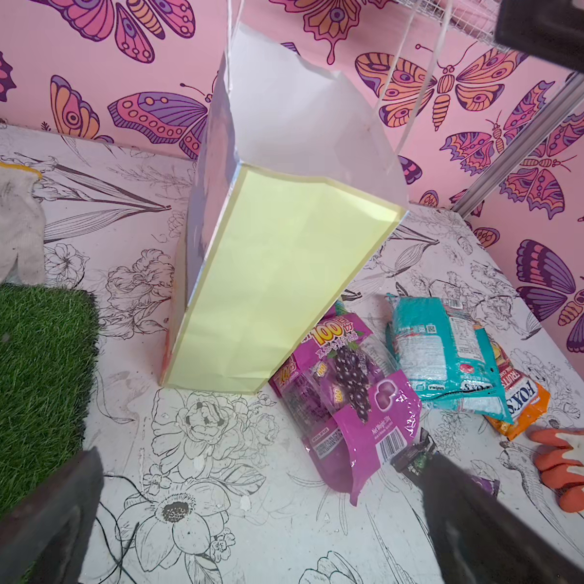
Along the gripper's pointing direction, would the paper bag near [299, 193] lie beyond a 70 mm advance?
Yes
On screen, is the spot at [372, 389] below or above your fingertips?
Above
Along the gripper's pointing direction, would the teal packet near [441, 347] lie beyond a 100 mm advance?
Yes
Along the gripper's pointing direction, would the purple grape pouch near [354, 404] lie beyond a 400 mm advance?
No
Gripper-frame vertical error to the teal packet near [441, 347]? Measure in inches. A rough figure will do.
7 down
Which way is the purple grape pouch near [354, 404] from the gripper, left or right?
right
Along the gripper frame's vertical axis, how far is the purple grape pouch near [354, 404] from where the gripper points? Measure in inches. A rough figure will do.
7 down
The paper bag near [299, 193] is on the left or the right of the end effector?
right
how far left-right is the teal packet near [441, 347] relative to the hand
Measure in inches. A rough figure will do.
10 to the right
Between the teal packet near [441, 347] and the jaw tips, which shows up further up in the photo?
The teal packet near [441, 347]
